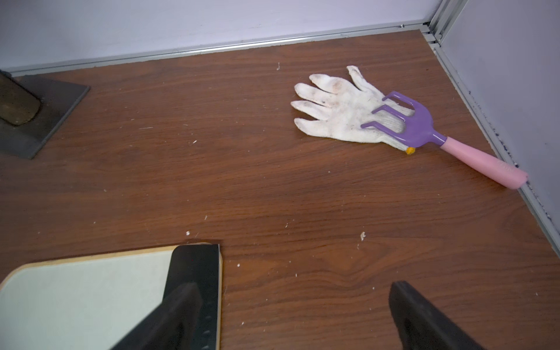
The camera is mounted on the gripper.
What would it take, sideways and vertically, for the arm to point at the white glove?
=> Move the gripper 9.2 centimeters right and 3.7 centimeters up.
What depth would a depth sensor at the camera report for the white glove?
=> Around 33.4 centimeters.
